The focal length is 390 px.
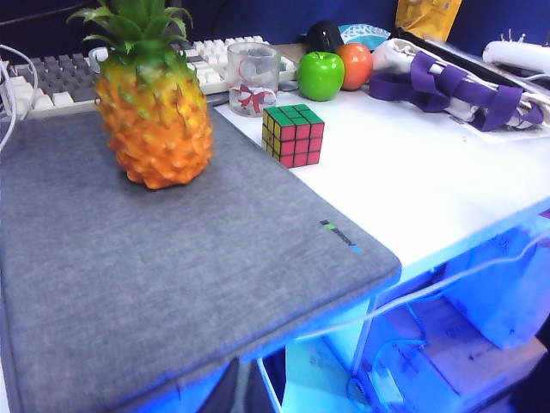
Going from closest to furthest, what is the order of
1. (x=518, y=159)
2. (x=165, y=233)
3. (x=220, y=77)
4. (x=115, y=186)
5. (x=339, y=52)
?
(x=165, y=233), (x=115, y=186), (x=518, y=159), (x=220, y=77), (x=339, y=52)

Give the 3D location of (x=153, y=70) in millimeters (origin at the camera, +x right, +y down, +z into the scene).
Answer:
(-107, -114, 324)

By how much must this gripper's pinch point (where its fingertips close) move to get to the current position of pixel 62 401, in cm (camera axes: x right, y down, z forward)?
(-10.4, 6.1, 10.6)

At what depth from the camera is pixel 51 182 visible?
0.373 m

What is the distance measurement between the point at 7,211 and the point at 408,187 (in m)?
0.404

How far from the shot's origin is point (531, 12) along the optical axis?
781mm

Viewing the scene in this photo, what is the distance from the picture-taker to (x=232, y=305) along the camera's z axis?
0.263 m

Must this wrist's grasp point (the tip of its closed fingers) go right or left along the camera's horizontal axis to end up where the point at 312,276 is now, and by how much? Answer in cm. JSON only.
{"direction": "right", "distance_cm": 3.1}

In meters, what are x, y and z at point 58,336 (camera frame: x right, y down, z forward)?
(-0.133, 0.077, 0.233)

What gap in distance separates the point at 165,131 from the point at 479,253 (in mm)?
599

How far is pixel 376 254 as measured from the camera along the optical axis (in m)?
0.317

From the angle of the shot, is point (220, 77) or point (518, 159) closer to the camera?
point (518, 159)

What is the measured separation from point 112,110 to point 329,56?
41.5 cm

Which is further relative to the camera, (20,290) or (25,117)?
(25,117)

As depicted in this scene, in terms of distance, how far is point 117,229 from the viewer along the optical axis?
32.5 centimetres

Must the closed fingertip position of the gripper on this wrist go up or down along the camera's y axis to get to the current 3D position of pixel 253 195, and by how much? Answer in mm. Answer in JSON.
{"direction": "up", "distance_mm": 50}

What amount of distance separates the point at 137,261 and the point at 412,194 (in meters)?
0.305

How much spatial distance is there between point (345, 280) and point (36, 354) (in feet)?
0.653

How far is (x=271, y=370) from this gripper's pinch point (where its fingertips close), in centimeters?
81.1

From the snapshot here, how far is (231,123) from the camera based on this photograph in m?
0.521

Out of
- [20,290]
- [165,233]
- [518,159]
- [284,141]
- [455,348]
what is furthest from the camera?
[455,348]

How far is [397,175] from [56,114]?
0.437 m

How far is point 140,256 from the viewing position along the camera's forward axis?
298 millimetres

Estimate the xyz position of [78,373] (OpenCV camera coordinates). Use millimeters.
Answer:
(-111, 91, 214)

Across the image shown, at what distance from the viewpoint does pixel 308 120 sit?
45.9cm

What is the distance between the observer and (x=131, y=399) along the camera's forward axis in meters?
0.206

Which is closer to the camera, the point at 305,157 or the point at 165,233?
the point at 165,233
